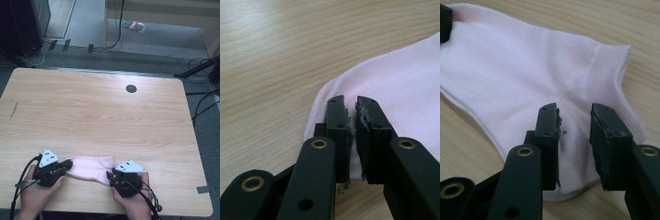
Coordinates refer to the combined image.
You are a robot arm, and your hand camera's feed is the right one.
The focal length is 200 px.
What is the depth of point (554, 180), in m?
0.07
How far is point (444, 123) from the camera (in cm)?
13.3
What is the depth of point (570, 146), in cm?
9.4
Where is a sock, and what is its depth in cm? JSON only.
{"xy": [516, 69], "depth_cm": 13.1}
